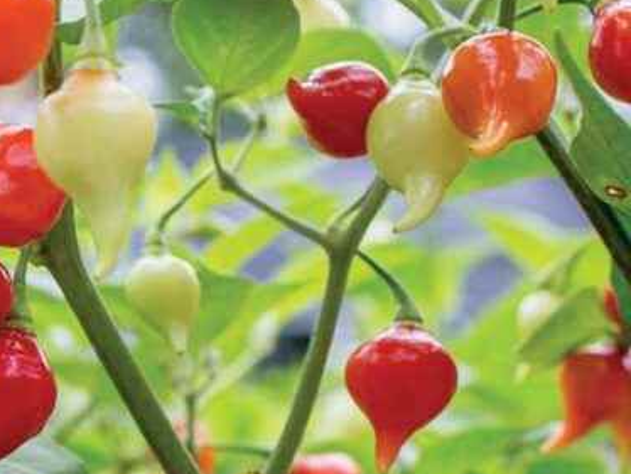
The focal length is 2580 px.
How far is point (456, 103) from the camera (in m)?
0.34
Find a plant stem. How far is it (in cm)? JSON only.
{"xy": [324, 331], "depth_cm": 37.6}
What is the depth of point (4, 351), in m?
0.34
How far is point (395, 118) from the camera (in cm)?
34.4
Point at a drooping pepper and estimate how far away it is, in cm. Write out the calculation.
Location: (97, 150)
Edge pixels: (85, 61), (112, 269)
Size in the image = sqrt((112 - 85)**2 + (269 - 61)**2) = 210 px
Actual size ~ 2.5 cm
Distance = focal length * actual size / size in the image = 2580 * 2.5 / 210 = 30.7 cm
